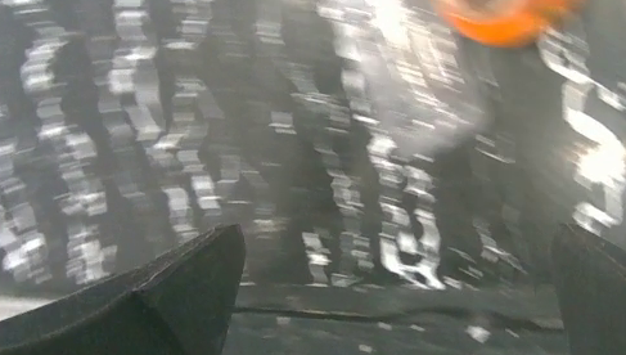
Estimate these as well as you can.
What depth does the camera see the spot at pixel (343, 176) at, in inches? 16.1 inches
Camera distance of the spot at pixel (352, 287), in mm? 434 millimetres
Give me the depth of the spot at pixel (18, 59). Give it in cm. 55.8 centimetres
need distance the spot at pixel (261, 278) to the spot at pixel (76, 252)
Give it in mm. 224 millimetres
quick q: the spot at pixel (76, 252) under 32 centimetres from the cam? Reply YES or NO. NO
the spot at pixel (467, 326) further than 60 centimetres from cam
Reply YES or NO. NO
